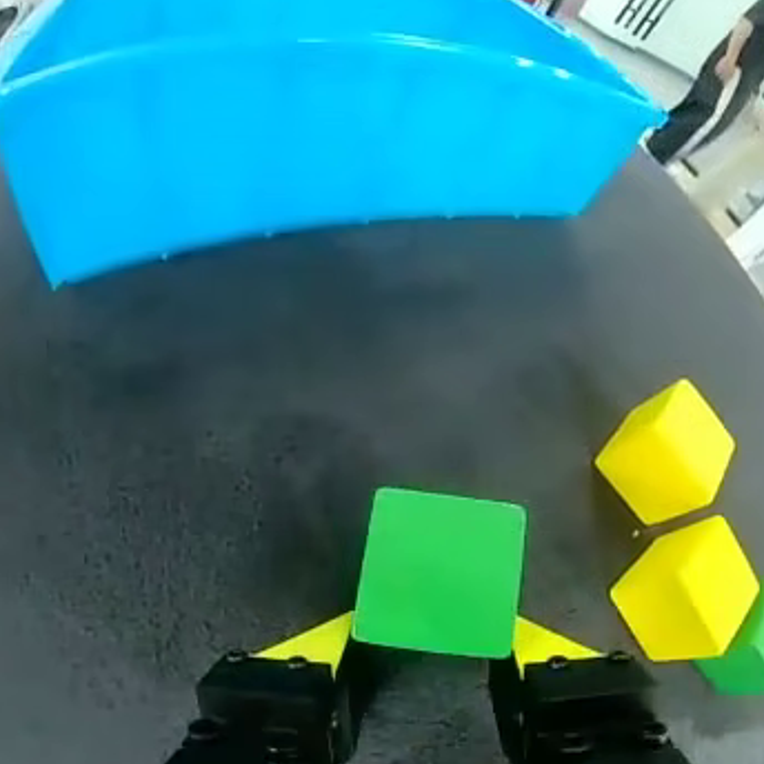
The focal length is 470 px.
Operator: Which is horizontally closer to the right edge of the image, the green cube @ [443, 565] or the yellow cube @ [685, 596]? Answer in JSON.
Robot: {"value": "the yellow cube"}
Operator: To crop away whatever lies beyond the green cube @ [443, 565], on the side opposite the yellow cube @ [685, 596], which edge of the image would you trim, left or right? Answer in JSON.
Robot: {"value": "left"}
